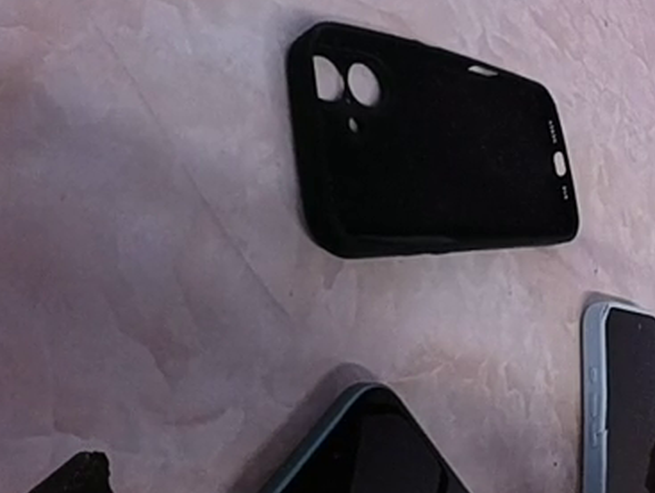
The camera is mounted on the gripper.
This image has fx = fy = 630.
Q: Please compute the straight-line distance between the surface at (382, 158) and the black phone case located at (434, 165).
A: roughly 2.5 cm
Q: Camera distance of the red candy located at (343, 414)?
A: I don't see the red candy anywhere in the frame.
